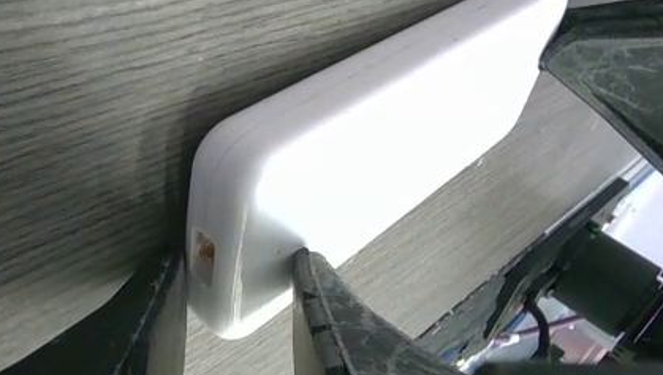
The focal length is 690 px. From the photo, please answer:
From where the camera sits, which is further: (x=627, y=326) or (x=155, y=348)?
(x=627, y=326)

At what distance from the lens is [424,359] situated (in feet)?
0.28

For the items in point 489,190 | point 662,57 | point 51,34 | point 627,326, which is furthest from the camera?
point 627,326

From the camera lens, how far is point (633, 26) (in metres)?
0.20

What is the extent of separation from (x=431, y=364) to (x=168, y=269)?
56 millimetres

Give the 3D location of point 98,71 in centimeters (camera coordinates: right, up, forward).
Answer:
(-3.6, 1.8, 10.3)

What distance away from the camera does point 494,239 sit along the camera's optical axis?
0.39 m

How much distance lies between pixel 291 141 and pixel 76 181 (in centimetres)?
3.9

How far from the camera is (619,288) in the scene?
51.1 centimetres

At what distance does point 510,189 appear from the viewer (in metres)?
0.35

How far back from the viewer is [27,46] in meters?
0.09

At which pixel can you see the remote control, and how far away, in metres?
(383, 114), 0.149 metres

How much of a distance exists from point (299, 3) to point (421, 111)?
1.80 inches

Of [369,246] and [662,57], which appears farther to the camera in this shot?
[369,246]

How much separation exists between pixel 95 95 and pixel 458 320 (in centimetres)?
35.2

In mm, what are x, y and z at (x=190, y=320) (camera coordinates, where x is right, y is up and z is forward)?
(-36, -34, 172)

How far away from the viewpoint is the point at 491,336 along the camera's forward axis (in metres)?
0.51

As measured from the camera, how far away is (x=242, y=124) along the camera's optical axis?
12.7 centimetres
